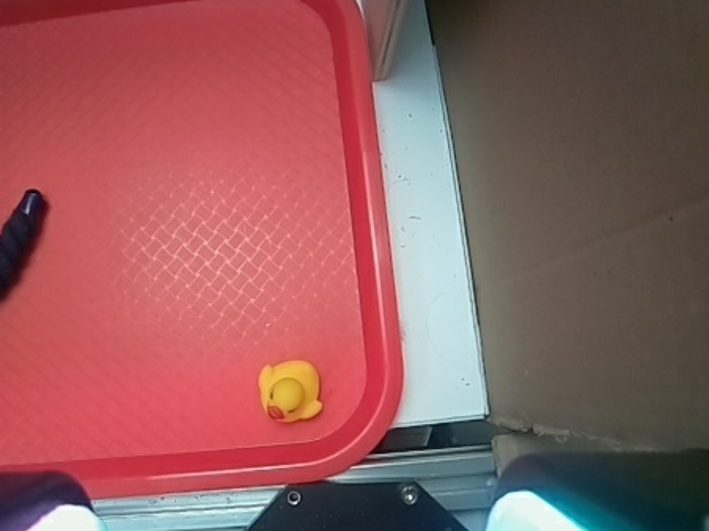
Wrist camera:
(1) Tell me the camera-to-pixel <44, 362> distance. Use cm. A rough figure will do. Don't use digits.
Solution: Twenty-six centimetres
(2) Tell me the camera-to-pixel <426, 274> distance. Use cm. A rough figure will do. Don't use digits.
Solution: Thirty centimetres
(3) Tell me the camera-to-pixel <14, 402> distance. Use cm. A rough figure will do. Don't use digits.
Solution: Twenty-six centimetres
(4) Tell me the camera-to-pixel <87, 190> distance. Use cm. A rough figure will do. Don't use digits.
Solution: Twenty-eight centimetres
